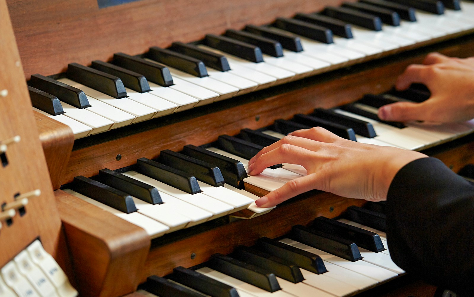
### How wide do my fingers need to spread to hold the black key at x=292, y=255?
1.3 cm.

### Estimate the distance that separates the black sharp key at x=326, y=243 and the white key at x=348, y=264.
3.2 cm.

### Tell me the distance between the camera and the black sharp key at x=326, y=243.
78.8 cm.

